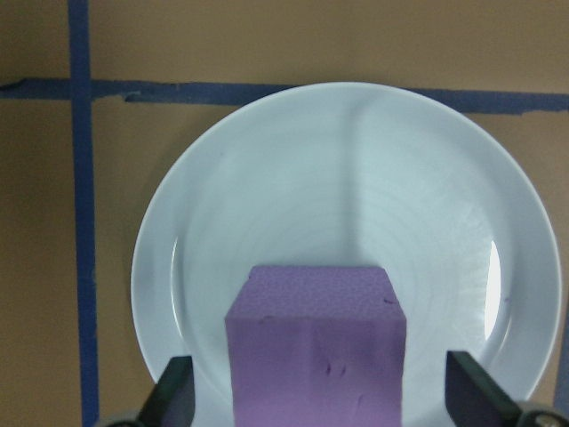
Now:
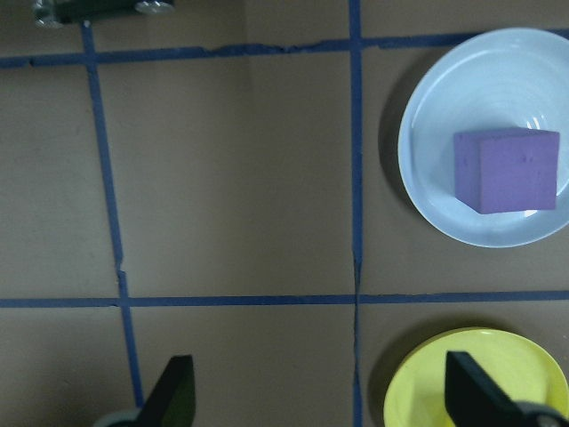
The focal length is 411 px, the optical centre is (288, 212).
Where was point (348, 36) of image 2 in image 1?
[67, 76]
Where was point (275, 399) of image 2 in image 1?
out of view
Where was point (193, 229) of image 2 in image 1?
out of view
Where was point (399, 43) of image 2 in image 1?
[158, 93]
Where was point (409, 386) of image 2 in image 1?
out of view
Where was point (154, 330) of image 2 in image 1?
out of view
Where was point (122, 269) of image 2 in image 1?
out of view
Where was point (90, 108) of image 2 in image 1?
out of view
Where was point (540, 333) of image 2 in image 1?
out of view
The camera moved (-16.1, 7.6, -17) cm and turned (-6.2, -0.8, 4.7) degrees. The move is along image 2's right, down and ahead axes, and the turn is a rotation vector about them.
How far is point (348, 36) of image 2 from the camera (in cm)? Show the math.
Match in image 1: (67, 76)
Lens distortion: small
Corrected for the turn = (67, 76) rotated by (6.2, 0.8, -4.7) degrees = (53, 45)
Shift in x = 53 - 348 = -295 px
Pixels from centre = 53 - 288 = -235 px
Depth = (focal length · move right - pixels from centre · move ahead) / shift = (411 · (-16.1) - (-235) · (-17)) / (-295) = (-6617.1 - 3995) / (-295) = -10612.1 / (-295) = 36.0 cm
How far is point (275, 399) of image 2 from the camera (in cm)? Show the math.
Match in image 1: out of view, so can't triangulate
Depth by eye ≈ 45.1 cm
